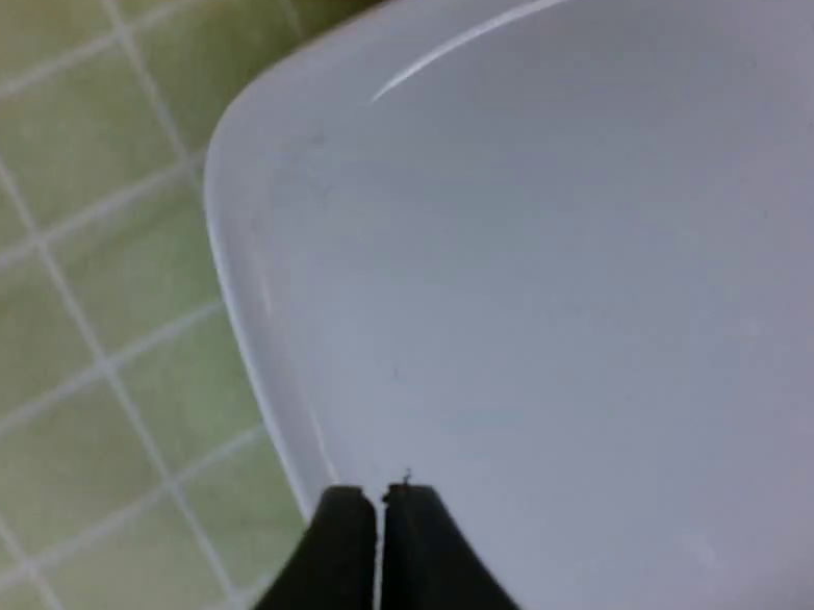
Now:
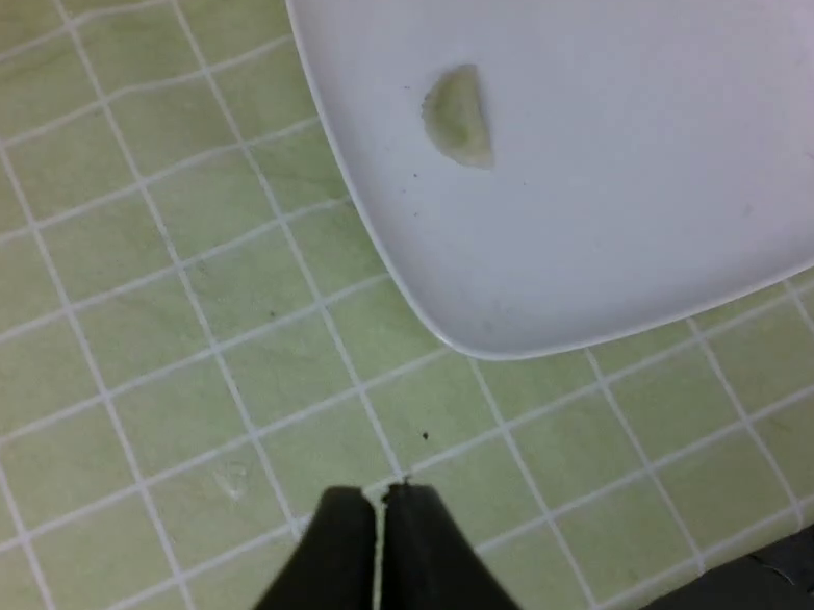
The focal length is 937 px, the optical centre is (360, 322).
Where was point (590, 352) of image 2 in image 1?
out of view
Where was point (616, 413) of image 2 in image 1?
out of view
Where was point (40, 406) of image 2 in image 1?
out of view
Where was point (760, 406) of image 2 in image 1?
out of view
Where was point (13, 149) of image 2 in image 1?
out of view
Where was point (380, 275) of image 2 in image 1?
out of view
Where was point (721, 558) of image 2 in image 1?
out of view
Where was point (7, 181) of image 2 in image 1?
out of view
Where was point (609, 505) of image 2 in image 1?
out of view
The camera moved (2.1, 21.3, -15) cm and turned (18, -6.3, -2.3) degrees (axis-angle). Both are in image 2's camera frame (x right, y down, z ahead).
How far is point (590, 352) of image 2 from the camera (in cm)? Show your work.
Match in image 1: out of view, so can't triangulate
Depth by eye ~ 39.9 cm
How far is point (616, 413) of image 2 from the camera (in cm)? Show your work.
Match in image 1: out of view, so can't triangulate
Depth by eye ~ 39.4 cm
